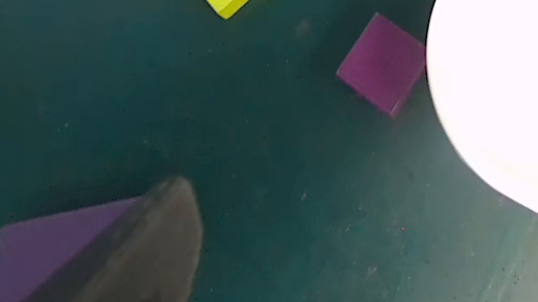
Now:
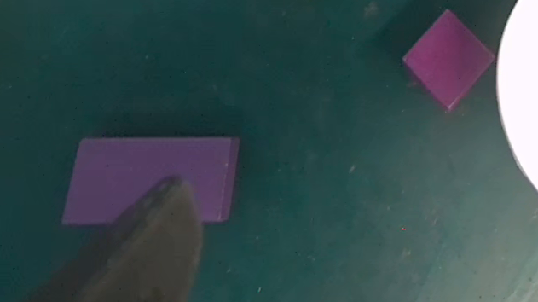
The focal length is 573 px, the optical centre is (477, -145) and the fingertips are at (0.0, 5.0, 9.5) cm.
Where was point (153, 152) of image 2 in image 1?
[81, 224]
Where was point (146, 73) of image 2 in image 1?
[66, 142]
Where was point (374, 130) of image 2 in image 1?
[321, 152]
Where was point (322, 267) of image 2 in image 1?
out of view
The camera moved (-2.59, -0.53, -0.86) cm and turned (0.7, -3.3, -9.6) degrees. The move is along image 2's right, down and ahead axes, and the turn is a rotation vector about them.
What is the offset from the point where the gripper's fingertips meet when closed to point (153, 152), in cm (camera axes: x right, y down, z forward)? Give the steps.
In image 1: (81, 224)
Lens distortion: small
Without the rotation = (81, 224) rotated by (-0.7, 3.3, 9.6) degrees = (72, 153)
Disparity in x = 72 − 153 = -81 px
Pixels from centre = 72 − 477 = -405 px
Depth = (focal length × move right − pixels from centre × move ahead) / disparity = (573 × (-2.59) − (-405) × (-0.86)) / (-81) = (-1484.07 − 348.3) / (-81) = -1832.37 / (-81) = 22.6 cm
Right of the camera ≈ -12.8 cm
Down from the camera ≈ 10.9 cm
Offset = (right, down, depth) − fingertips = (-12.8, 10.9, 22.6) − (0.0, 5.0, 9.5) = (-12.8, 5.9, 13.1) cm
Between the fingers? no
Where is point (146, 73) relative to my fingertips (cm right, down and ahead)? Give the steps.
In image 1: (66, 142)
Lens distortion: small
Without the rotation = (66, 142) rotated by (-0.7, 3.3, 9.6) degrees = (72, 71)
Disparity in x = 72 − 146 = -74 px
Pixels from centre = 72 − 477 = -405 px
Depth = (focal length × move right − pixels from centre × move ahead) / disparity = (573 × (-2.59) − (-405) × (-0.86)) / (-74) = (-1484.07 − 348.3) / (-74) = -1832.37 / (-74) = 24.8 cm
Right of the camera ≈ -14.3 cm
Down from the camera ≈ 8.7 cm
Offset = (right, down, depth) − fingertips = (-14.3, 8.7, 24.8) − (0.0, 5.0, 9.5) = (-14.3, 3.7, 15.3) cm
Between the fingers? no
